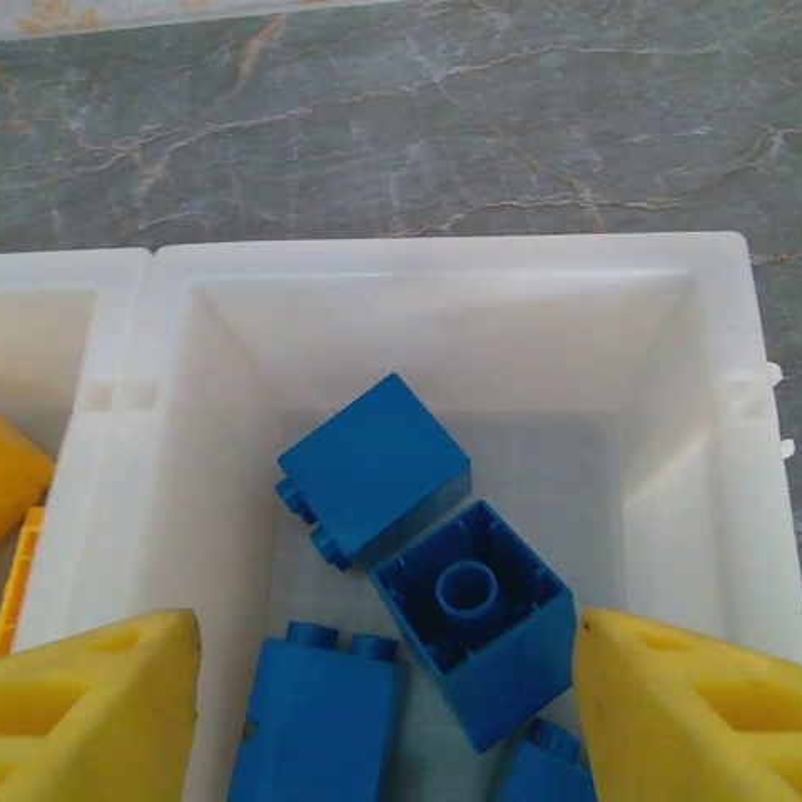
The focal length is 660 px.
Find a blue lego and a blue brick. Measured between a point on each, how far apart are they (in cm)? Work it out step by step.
Blue lego: at (510, 609), depth ~ 14.5 cm
Blue brick: at (321, 717), depth ~ 14.2 cm
Difference in the image plane ~ 4.7 cm
Depth difference = 14.5 - 14.2 = 0.3 cm
Total distance = sqrt(difference in the image plane**2 + depth difference**2) = sqrt(4.7**2 + 0.3**2) = 4.7 cm
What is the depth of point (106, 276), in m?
0.139
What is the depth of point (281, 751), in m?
0.140
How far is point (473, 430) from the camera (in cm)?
19.5
